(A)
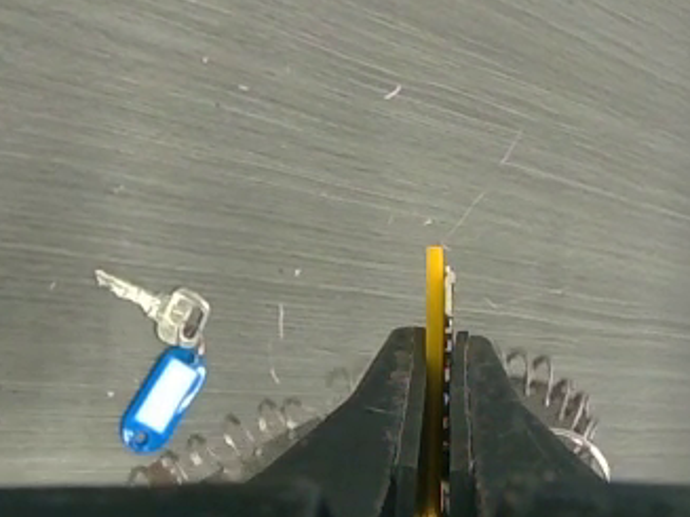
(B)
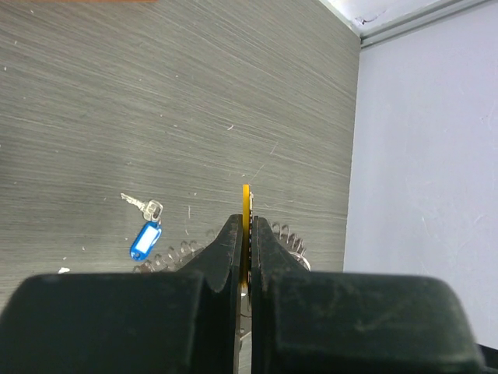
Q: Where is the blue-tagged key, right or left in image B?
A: left
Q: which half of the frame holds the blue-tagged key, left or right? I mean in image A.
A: left
